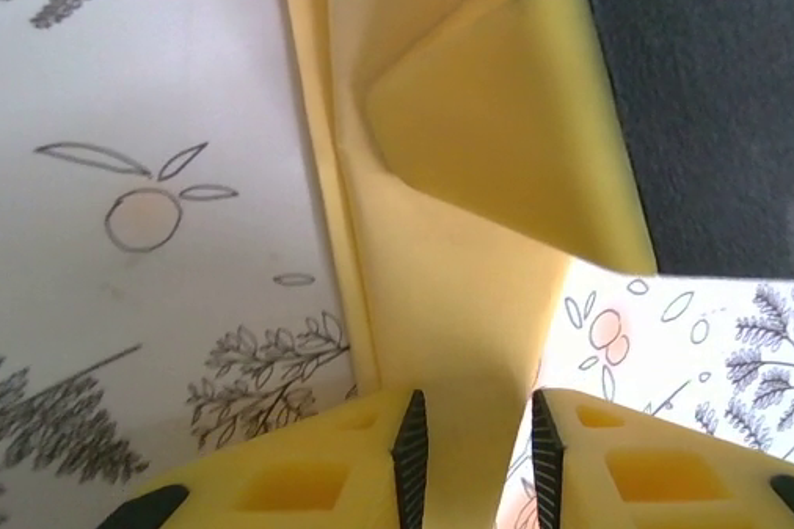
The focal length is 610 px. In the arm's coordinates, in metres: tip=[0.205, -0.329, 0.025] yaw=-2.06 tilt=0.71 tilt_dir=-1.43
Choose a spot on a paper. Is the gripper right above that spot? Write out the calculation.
Paper: pixel (151, 314)
Spot straight below the gripper: (461, 404)
Gap right in the picture ≈ -0.043 m
Gap up in the picture ≈ 0.020 m
Picture right, in the arm's axes = (cos(yaw), sin(yaw)) = (cos(-2.06), sin(-2.06)) = (-0.470, -0.883)
Picture up, in the arm's axes = (-sin(yaw), cos(yaw)) = (0.883, -0.470)
Move = gap right × picture right + gap up × picture up = -0.043 × (-0.470, -0.883) + 0.020 × (0.883, -0.470) = (0.038, 0.029) m
New position = tip + move = (0.205, -0.329) + (0.038, 0.029) = (0.243, -0.300) m
Distance to move = √(0.038² + 0.029²) = 0.048 m
Lined up (within 0.02 m)? 0.048 ≥ 0.02, so no
